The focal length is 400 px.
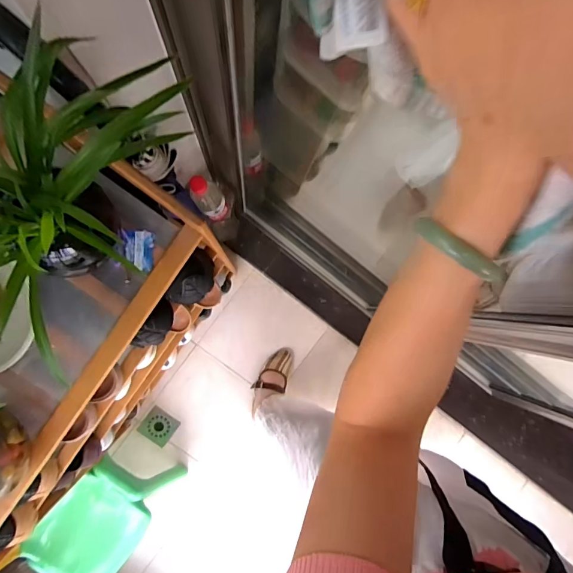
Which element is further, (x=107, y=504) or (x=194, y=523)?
(x=194, y=523)

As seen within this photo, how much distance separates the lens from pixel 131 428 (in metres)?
1.18

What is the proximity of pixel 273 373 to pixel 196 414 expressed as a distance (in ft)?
0.95

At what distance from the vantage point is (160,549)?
119.4 cm

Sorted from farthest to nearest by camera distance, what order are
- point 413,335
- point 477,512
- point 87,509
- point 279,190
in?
point 279,190, point 87,509, point 477,512, point 413,335

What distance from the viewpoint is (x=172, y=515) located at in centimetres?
122.2

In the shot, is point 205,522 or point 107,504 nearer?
point 107,504

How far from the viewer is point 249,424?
4.095ft

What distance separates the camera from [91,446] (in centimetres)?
75.6

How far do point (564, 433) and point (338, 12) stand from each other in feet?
4.94

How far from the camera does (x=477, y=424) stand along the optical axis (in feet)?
4.11

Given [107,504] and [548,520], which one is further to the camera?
[548,520]

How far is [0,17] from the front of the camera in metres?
0.36

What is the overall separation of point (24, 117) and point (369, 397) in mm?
318

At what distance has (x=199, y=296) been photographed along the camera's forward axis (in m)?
0.59

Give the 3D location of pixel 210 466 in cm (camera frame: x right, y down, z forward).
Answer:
(-24.9, 59.7, 125.4)

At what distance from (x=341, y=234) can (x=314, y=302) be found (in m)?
0.23

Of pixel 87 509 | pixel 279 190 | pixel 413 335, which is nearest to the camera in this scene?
pixel 413 335

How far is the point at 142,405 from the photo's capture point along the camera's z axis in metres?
1.18

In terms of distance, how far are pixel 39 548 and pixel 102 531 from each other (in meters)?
0.13

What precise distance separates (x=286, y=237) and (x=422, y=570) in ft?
3.15

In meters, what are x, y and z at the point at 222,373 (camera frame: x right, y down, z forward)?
(-0.201, 0.280, 1.225)

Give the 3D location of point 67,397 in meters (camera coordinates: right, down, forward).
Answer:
(-0.243, 0.125, 0.434)
